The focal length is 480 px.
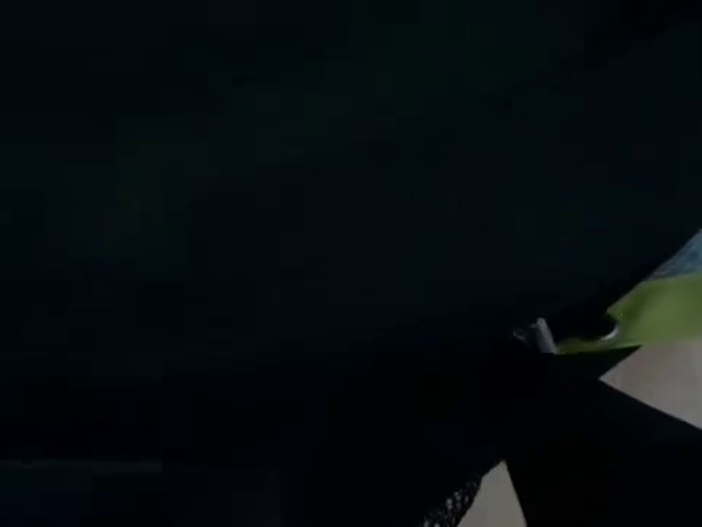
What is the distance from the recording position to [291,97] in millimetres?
167

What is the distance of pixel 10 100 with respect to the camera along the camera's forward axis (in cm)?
15.7

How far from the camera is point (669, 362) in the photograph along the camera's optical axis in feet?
0.750

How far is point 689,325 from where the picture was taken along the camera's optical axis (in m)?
0.203

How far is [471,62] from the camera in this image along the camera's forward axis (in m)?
0.179

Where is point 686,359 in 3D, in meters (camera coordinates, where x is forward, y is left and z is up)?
(0.235, -0.169, -0.048)

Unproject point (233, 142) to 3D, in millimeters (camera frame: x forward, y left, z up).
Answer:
(160, 40, 41)

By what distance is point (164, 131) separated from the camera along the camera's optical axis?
0.522 ft

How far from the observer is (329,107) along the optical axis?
0.554 ft

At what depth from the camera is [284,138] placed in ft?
0.534

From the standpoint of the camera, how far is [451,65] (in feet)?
0.584
